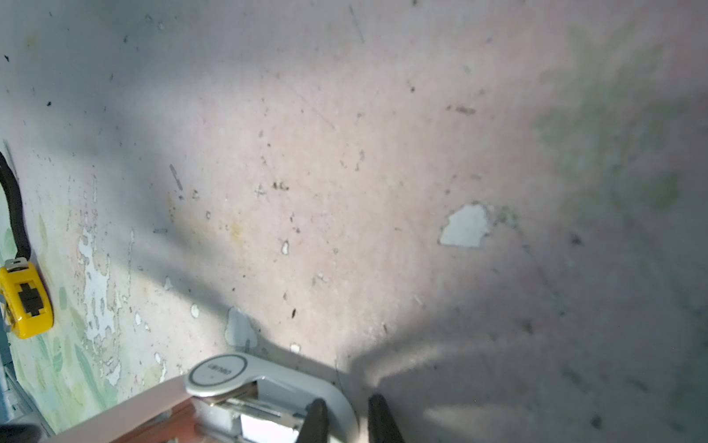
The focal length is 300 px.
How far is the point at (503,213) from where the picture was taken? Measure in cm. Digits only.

7

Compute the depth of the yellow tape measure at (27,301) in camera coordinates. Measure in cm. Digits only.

24

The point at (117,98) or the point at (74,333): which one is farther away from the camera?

point at (74,333)

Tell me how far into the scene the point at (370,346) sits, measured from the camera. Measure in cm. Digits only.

9

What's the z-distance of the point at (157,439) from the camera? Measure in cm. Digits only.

9

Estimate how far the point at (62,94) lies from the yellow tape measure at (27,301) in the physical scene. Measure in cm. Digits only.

18

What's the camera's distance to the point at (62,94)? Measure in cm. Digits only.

18

